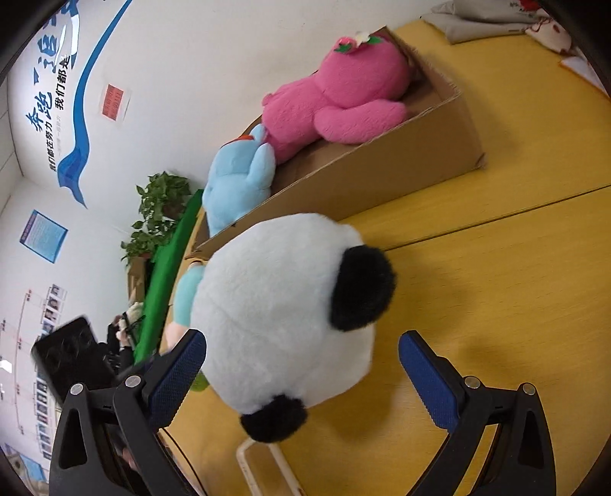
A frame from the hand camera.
**Question:** What's the camera's distance to the cardboard box at pixel [401, 168]? I need it in mm.
**Answer:** 160

**Question:** Work out which of the point at [145, 400] and the white panda plush at pixel [282, 316] is closer to the camera.
**Answer:** point at [145, 400]

**Question:** Distance of the white panda plush at pixel [282, 316] relative to the pink plush at pixel [343, 102]? I need it in mm.
**Answer:** 280

**Question:** Who is nearer to the camera, the pink plush at pixel [343, 102] or the blue plush at pixel [237, 183]?
**Answer:** pink plush

